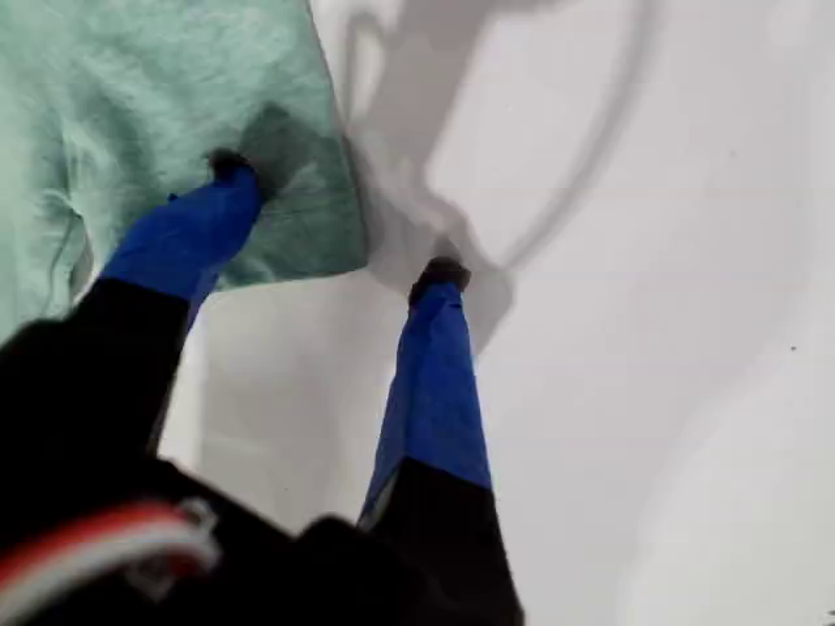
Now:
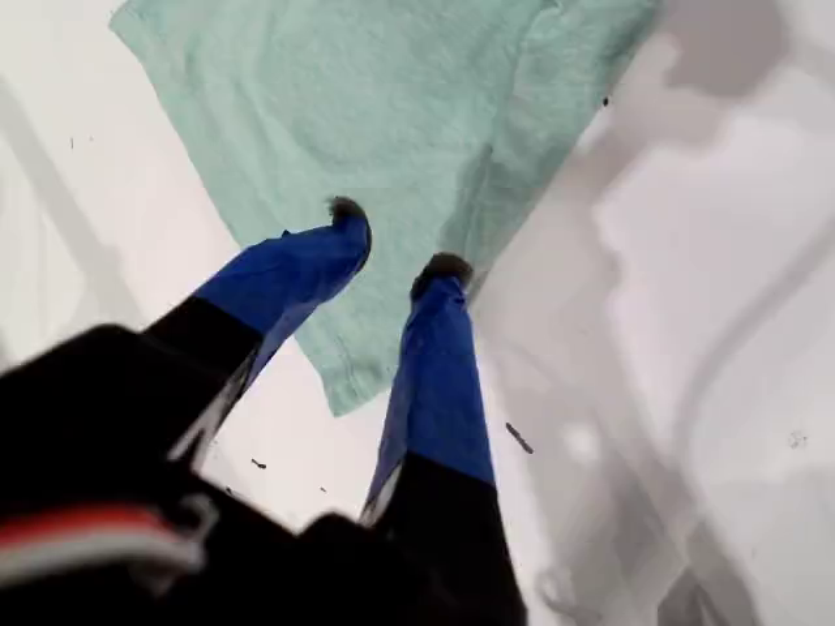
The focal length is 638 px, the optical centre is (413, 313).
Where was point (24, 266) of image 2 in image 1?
out of view
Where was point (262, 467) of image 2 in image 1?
out of view
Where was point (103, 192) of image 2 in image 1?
out of view
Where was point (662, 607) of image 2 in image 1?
out of view
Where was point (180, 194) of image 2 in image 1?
out of view
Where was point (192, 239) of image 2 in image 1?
out of view
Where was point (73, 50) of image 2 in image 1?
out of view
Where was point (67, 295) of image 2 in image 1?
out of view
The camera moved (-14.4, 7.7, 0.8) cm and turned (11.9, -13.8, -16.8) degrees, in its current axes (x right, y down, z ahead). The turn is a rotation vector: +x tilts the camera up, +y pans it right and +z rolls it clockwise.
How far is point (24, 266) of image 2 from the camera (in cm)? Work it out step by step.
Same point in image 1: out of view, so can't triangulate
Depth by eye ≈ 44.7 cm
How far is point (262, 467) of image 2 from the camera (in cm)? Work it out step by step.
Same point in image 1: out of view, so can't triangulate
Depth by eye ≈ 36.1 cm
